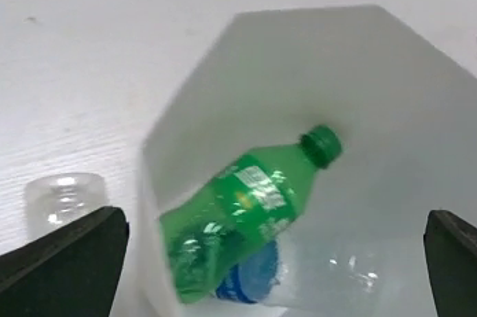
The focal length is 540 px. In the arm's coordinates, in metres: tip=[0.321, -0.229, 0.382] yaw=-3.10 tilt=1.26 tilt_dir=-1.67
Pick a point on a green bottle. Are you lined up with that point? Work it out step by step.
Green bottle: pixel (257, 195)
Where the gripper would land, going straight down: (118, 310)
Error right in the picture ≈ 0.062 m
Error up in the picture ≈ 0.063 m
Picture right, in the arm's axes = (cos(yaw), sin(yaw)) = (cos(-3.10), sin(-3.10)) = (-0.999, -0.042)
Picture up, in the arm's axes = (-sin(yaw), cos(yaw)) = (0.042, -0.999)
Move = error right · picture right + error up · picture up = 0.062 · (-0.999, -0.042) + 0.063 · (0.042, -0.999) = (-0.059, -0.066) m
Goal = tip + move = (0.321, -0.229) + (-0.059, -0.066) = (0.262, -0.295) m
Length of the move = √((-0.059)² + (-0.066)²) = 0.089 m
Lined up (within 0.02 m)? 0.089 ≥ 0.02, so no
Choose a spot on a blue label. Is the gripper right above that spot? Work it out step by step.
Blue label: pixel (249, 282)
Where the gripper would land, going straight down: (118, 310)
Error right in the picture ≈ 0.090 m
Error up in the picture ≈ 0.019 m
Picture right, in the arm's axes = (cos(yaw), sin(yaw)) = (cos(-3.10), sin(-3.10)) = (-0.999, -0.042)
Picture up, in the arm's axes = (-sin(yaw), cos(yaw)) = (0.042, -0.999)
Move = error right · picture right + error up · picture up = 0.090 · (-0.999, -0.042) + 0.019 · (0.042, -0.999) = (-0.089, -0.023) m
Goal = tip + move = (0.321, -0.229) + (-0.089, -0.023) = (0.232, -0.252) m
Length of the move = √((-0.089)² + (-0.023)²) = 0.092 m
Lined up (within 0.02 m)? 0.092 ≥ 0.02, so no
